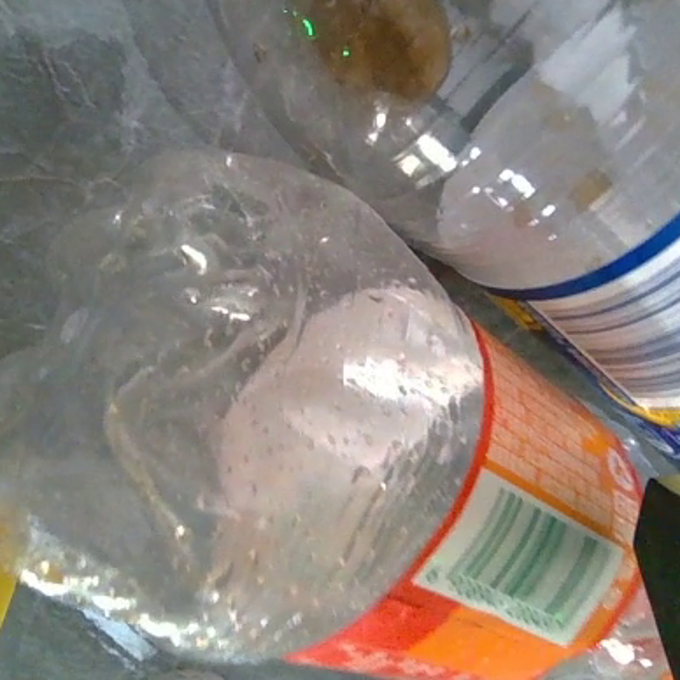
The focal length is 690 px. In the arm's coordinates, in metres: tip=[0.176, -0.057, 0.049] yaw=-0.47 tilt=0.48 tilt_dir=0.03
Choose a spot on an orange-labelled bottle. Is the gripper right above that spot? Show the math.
Orange-labelled bottle: at (288, 470)
Where the gripper would land: (322, 516)
Offset right in the image ≈ -0.007 m
Offset up in the image ≈ 0.012 m
Image right, in the arm's axes = (cos(yaw), sin(yaw)) = (cos(-0.47), sin(-0.47)) = (0.892, -0.453)
Image up, in the arm's axes = (-sin(yaw), cos(yaw)) = (0.453, 0.892)
Move = offset right · image right + offset up · image up = -0.007 · (0.892, -0.453) + 0.012 · (0.453, 0.892) = (-0.001, 0.014) m
New position = tip + move = (0.176, -0.057) + (-0.001, 0.014) = (0.175, -0.043) m
Distance to move = √((-0.001)² + 0.014²) = 0.014 m
Lined up (within 0.02 m)? 0.014 < 0.02, so yes
